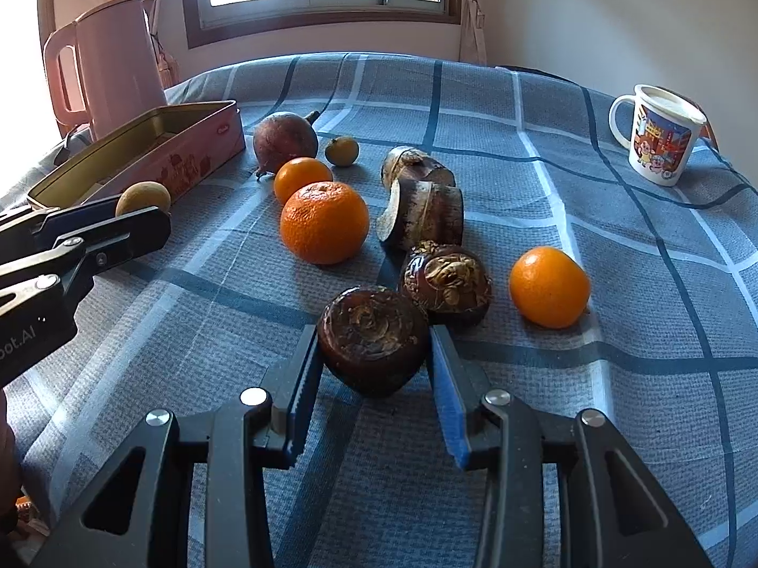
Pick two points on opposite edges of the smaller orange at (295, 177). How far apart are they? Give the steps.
Real span ≈ 3.5 cm
Edge pixels: (274, 189), (323, 164)
Span in pixels = sqrt((323 - 274)^2 + (189 - 164)^2) = 55 px
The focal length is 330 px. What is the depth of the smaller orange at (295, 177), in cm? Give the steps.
Depth = focal length * real span / span in pixels = 330 * 3.5 / 55 = 21.0 cm
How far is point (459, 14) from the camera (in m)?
1.811
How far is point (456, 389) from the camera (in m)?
0.081
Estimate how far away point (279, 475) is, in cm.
9.1
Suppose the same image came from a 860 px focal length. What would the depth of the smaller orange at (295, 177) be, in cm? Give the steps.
Depth = focal length * real span / span in pixels = 860 * 3.5 / 55 = 54.7 cm
